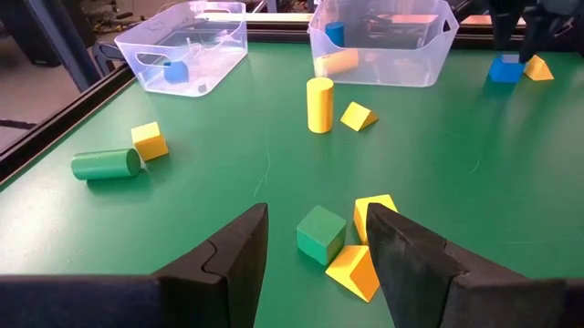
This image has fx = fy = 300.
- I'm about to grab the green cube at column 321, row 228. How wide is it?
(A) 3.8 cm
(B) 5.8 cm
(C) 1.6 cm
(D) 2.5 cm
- A
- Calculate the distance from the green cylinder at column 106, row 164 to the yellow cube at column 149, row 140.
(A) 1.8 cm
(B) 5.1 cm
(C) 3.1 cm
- B
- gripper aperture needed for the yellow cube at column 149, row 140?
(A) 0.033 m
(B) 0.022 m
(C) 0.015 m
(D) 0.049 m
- A
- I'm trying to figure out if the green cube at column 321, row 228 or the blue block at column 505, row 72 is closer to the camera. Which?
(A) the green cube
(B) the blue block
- A
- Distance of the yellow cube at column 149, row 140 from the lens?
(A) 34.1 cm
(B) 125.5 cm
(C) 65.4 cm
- A
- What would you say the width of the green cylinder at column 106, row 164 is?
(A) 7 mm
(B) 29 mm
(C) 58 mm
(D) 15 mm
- B
